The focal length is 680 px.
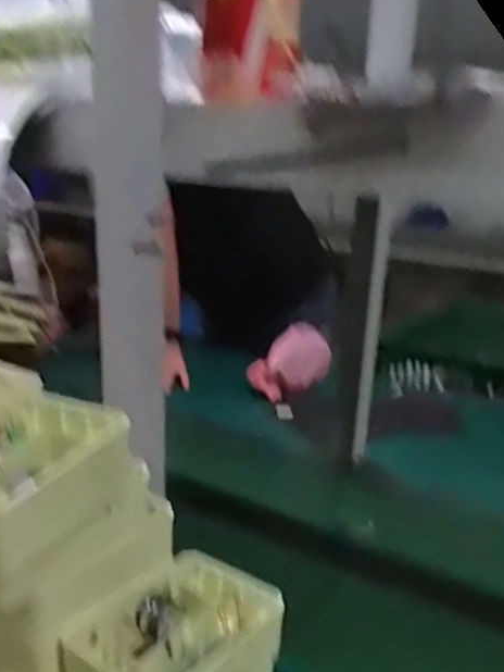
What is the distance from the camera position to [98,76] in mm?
525

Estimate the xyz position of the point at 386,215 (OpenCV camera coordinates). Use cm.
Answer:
(17.2, -15.0, 89.1)

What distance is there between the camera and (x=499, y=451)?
101.6 cm

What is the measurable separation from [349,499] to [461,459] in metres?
0.196

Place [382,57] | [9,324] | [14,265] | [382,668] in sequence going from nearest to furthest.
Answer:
[382,668], [382,57], [9,324], [14,265]

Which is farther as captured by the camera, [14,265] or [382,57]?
[14,265]

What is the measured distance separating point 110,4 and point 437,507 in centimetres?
79.6

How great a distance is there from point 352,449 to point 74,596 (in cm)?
55.8

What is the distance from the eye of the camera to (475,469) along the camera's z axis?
40.01 inches

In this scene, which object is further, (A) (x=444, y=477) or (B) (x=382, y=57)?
(A) (x=444, y=477)

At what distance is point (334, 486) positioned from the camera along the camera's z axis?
38.28 inches

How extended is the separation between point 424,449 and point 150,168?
0.668m

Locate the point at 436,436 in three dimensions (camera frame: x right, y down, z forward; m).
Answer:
(0.291, 0.160, 1.049)

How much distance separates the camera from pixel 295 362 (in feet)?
4.326

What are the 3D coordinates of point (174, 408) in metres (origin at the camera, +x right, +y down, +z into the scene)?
(-0.145, 0.138, 1.265)

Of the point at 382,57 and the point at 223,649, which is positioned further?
the point at 382,57

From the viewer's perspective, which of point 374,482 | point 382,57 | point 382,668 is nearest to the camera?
point 382,668

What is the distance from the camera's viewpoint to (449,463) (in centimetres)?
103.0

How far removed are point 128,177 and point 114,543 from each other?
0.286 m

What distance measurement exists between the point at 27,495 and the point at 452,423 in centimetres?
80.0

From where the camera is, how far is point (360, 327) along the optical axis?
927mm

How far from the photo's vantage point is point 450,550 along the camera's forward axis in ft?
3.228

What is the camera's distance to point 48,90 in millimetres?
588
